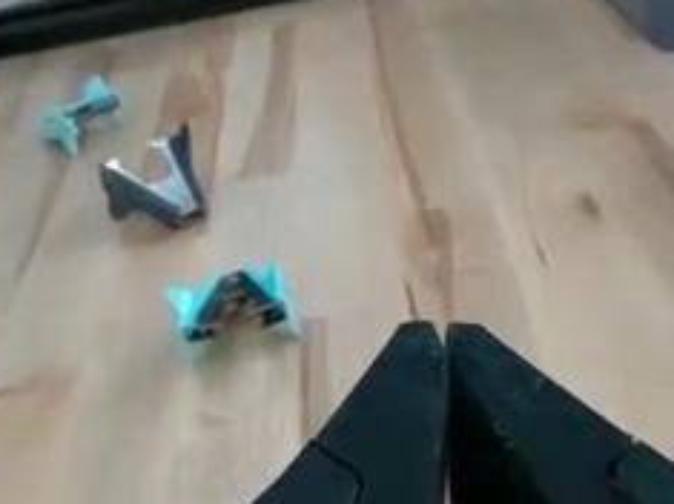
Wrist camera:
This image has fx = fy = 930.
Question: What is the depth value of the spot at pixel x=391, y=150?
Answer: That's 47.7 centimetres.

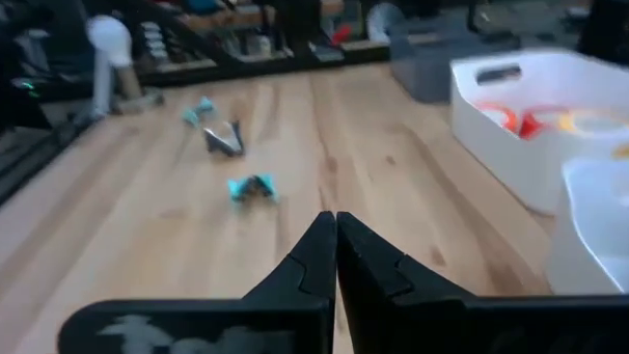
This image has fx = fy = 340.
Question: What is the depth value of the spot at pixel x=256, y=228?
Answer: That's 30.8 centimetres.

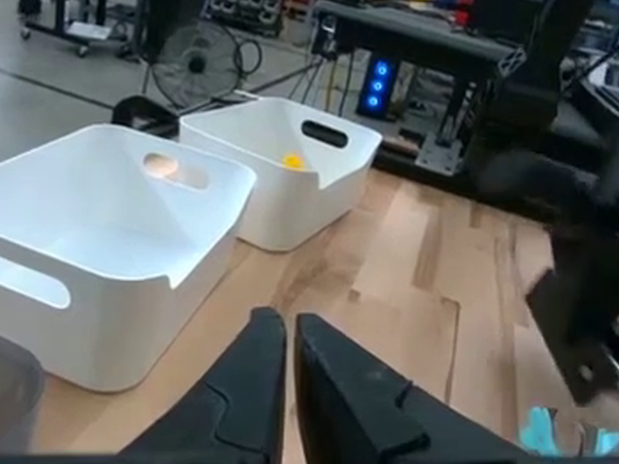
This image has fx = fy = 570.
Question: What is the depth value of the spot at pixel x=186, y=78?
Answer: That's 322.5 centimetres.

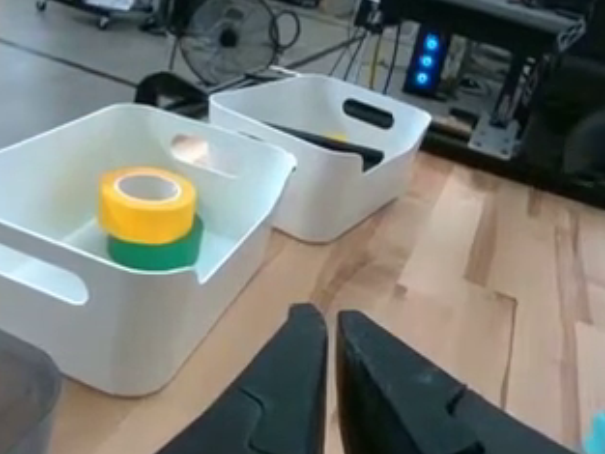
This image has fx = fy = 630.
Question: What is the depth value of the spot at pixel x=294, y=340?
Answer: That's 9.1 centimetres.

